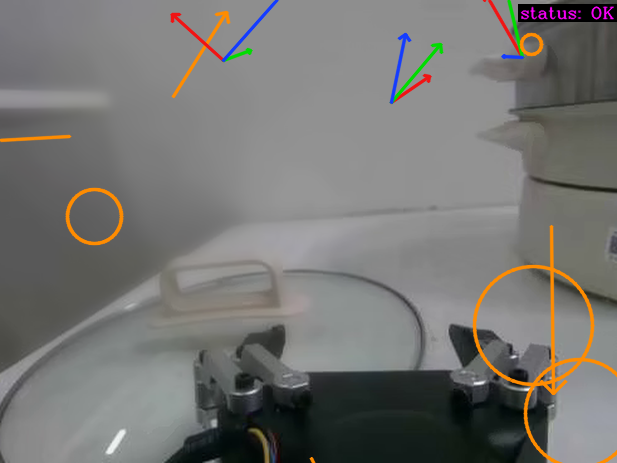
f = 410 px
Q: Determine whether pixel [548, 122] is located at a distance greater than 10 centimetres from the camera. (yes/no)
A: Yes
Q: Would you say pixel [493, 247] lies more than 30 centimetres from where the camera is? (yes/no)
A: Yes
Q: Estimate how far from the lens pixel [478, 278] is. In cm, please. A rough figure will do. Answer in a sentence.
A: Pixel [478, 278] sits about 38 centimetres away.
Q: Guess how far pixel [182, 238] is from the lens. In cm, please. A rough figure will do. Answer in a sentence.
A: Its depth is about 79 centimetres.
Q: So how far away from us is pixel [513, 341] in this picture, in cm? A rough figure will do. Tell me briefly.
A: About 28 centimetres.
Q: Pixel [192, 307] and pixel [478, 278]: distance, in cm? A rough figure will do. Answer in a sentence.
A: I get 26 centimetres.
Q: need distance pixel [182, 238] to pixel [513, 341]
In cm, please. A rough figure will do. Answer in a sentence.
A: They're about 64 centimetres apart.
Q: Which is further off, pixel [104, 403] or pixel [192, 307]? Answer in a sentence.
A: Pixel [192, 307] is the more distant one.
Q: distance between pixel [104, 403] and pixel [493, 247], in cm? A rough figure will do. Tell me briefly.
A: 40 centimetres
